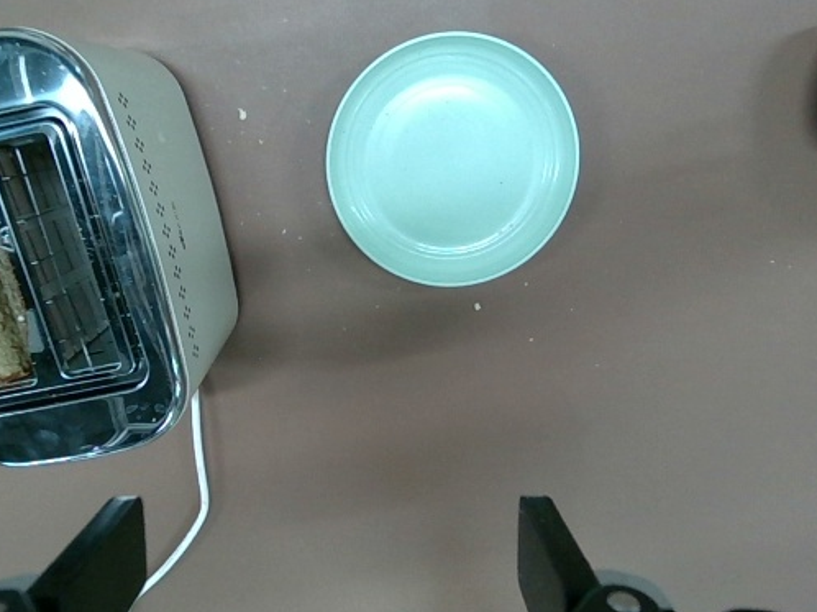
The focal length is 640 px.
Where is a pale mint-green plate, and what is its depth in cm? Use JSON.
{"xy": [455, 151], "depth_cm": 51.6}
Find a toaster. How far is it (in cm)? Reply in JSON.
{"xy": [68, 138], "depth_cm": 33.7}
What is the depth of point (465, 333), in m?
0.563
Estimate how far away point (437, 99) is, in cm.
50.4
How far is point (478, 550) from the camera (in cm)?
62.1
